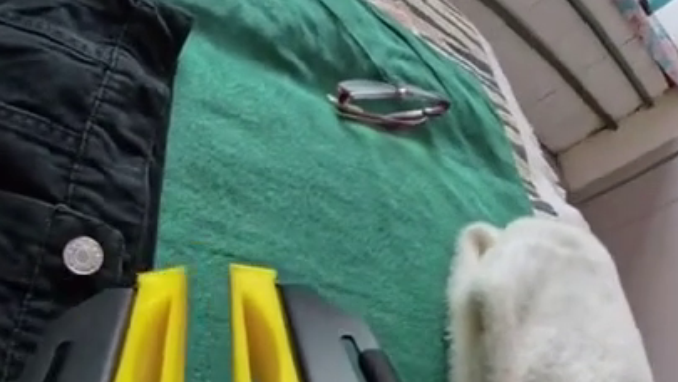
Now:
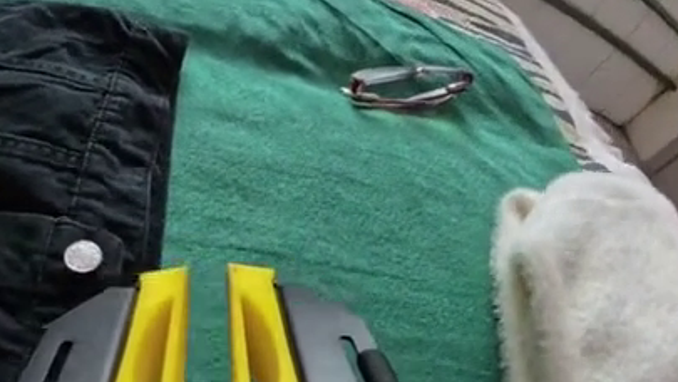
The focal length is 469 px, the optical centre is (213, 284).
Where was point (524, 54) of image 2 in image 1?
[492, 84]
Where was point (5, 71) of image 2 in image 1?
[1, 26]
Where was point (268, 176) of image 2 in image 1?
[258, 181]
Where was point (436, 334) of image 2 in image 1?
[393, 353]
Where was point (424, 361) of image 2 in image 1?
hidden
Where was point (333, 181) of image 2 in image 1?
[317, 193]
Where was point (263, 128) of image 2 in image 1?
[256, 128]
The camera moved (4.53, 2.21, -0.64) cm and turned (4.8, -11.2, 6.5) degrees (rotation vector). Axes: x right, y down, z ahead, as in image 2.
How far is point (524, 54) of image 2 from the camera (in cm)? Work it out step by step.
Match in image 1: (492, 84)
Lens distortion: too large to triangulate
Estimated depth ≈ 53.2 cm
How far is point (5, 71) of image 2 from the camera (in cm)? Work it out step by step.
Match in image 1: (1, 26)
Lens distortion: too large to triangulate
Estimated depth ≈ 26.3 cm
